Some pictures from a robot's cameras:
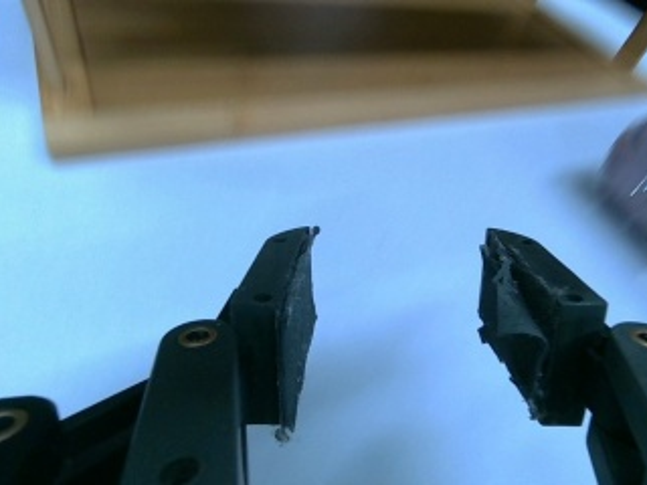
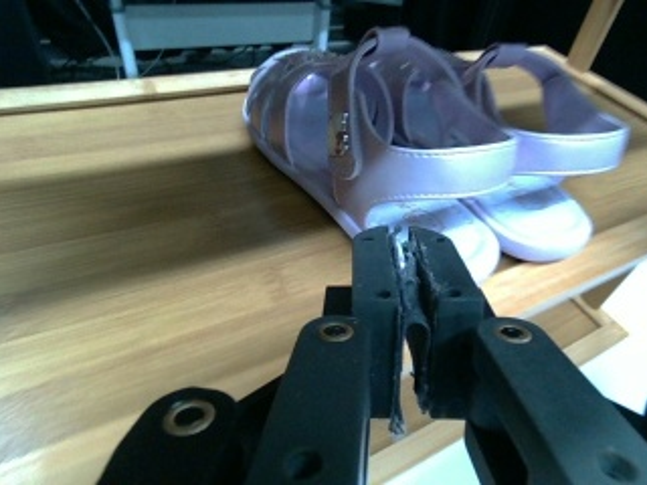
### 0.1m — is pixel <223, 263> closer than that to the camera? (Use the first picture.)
nope

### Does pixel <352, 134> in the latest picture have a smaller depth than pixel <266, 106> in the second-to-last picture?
yep

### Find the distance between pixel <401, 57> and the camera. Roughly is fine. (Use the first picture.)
about 0.31m

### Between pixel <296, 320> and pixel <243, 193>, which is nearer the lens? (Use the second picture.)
pixel <296, 320>

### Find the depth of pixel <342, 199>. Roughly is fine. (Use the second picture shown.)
about 0.18m

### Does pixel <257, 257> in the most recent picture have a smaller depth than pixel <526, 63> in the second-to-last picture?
yep

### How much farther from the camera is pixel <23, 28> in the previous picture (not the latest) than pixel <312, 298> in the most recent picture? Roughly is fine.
0.08m

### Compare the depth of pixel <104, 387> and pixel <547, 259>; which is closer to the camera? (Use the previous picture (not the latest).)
pixel <547, 259>

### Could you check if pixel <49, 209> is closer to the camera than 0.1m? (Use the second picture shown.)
nope

